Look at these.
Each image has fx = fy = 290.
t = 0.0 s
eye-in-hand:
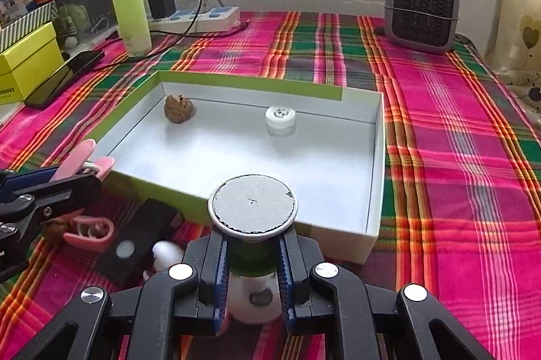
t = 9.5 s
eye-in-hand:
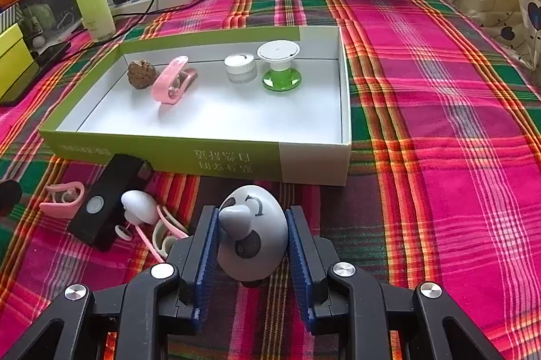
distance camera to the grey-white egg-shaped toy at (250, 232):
11.2 cm
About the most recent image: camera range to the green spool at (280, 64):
22.4 cm
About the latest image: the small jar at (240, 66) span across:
2.7 cm
